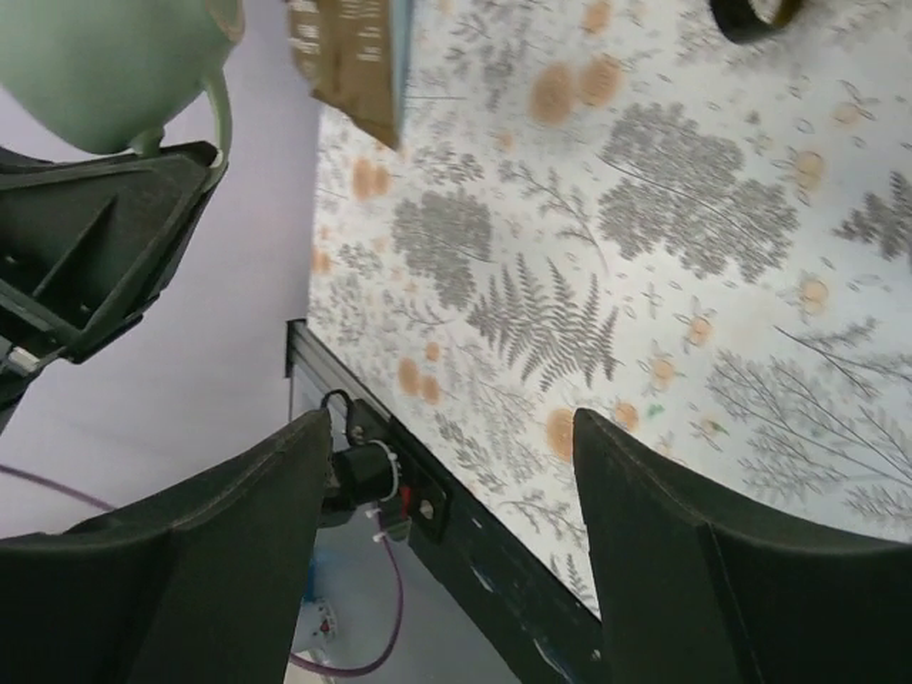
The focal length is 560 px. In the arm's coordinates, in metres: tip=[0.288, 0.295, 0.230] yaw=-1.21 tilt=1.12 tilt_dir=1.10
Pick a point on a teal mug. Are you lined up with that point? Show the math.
Teal mug: pixel (103, 71)
Spot straight below the gripper: (806, 350)
Offset right in the picture ≈ -0.088 m
Offset up in the picture ≈ 0.099 m
Picture right, in the arm's axes = (cos(yaw), sin(yaw)) = (cos(-1.21), sin(-1.21)) = (0.353, -0.936)
Picture up, in the arm's axes = (-sin(yaw), cos(yaw)) = (0.936, 0.353)
Move = offset right × picture right + offset up × picture up = -0.088 × (0.353, -0.936) + 0.099 × (0.936, 0.353) = (0.062, 0.117) m
Target = tip + move = (0.288, 0.295) + (0.062, 0.117) = (0.350, 0.412) m
Length of the move = √(0.062² + 0.117²) = 0.132 m
Lined up (within 0.02 m)? 0.132 ≥ 0.02, so no
